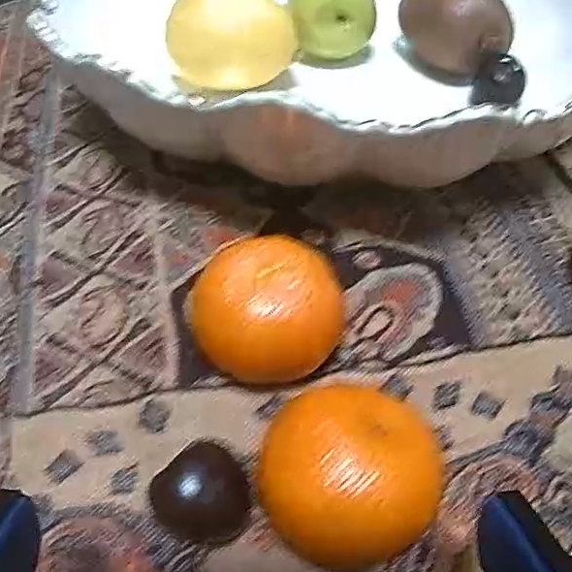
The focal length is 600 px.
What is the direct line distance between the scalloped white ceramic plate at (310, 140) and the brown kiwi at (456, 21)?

14.3 centimeters

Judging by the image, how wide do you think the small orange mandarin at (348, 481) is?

4.5 centimeters

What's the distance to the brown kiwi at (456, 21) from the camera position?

25.1 centimeters

